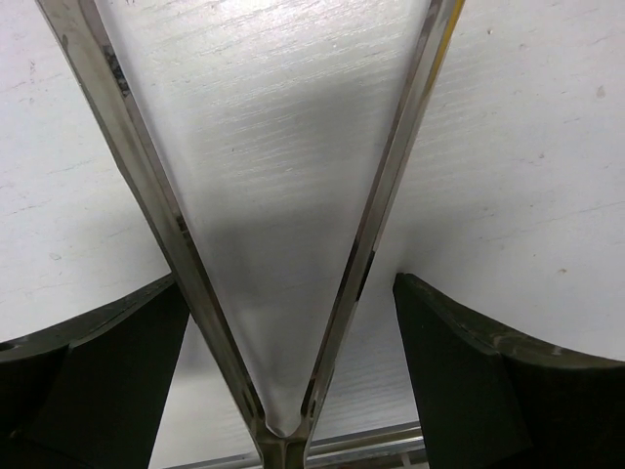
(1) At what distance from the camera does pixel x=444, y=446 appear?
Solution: 9.7 centimetres
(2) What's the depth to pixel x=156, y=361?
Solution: 11.9 centimetres
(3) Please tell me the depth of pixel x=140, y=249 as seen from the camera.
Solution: 14.6 centimetres
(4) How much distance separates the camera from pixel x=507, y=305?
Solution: 15.4 centimetres
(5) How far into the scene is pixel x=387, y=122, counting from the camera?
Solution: 12.3 centimetres
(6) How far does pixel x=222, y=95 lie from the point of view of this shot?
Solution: 12.0 centimetres
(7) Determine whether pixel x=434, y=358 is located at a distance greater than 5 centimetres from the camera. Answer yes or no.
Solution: Yes
